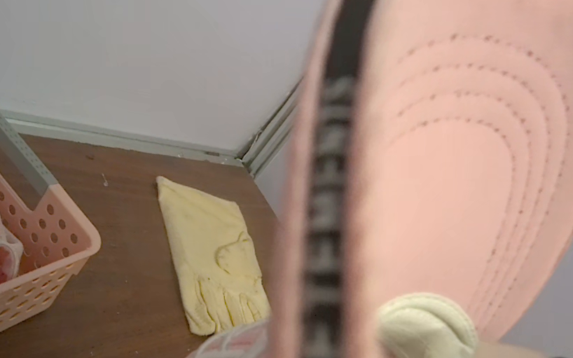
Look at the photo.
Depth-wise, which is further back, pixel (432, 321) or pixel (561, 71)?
Pixel (432, 321) is more distant.
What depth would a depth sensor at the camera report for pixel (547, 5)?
The camera is 100 mm from pixel (547, 5).
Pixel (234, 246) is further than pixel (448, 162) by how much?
That's about 484 mm.
